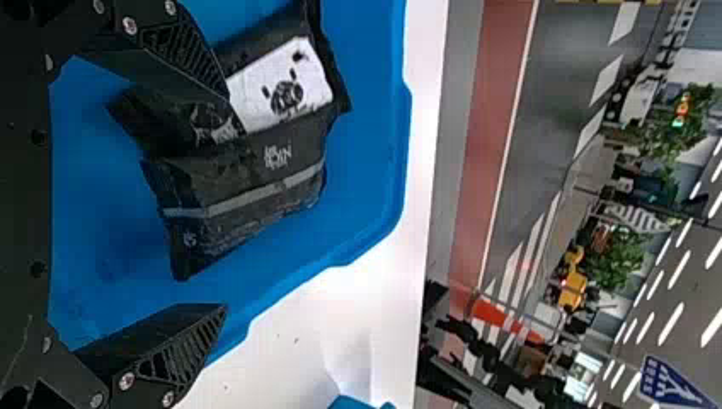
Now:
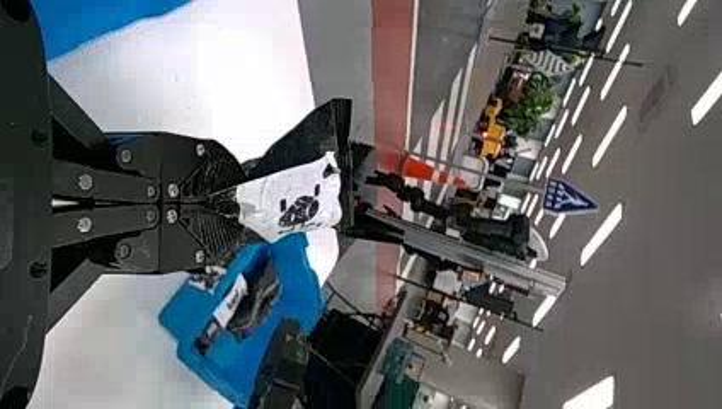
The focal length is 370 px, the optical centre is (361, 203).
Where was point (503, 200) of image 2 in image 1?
[580, 359]
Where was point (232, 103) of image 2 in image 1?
[358, 291]
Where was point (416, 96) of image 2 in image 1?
[494, 236]
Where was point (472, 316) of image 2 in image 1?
out of view
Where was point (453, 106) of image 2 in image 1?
[531, 249]
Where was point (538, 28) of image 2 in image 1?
[626, 183]
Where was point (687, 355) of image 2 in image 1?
out of view
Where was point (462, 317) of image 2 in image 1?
out of view
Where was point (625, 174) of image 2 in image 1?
out of view
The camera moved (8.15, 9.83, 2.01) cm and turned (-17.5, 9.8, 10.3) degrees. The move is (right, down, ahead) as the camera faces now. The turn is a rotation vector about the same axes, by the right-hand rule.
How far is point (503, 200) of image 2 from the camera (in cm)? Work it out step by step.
Match in image 1: (580, 359)
Lens distortion: small
With the camera's turn undone = (580, 359) rotated by (17.5, -9.8, -10.3) degrees = (503, 201)
Shift in y = 201 - 200 = 1 px, too small to triangulate
Estimated depth ≈ 1027.4 cm
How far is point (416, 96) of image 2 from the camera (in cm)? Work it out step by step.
Match in image 1: (494, 236)
Lens distortion: small
With the camera's turn undone = (494, 236) rotated by (17.5, -9.8, -10.3) degrees = (422, 104)
Shift in y = 104 - 96 = 8 px, too small to triangulate
Estimated depth ≈ 400.5 cm
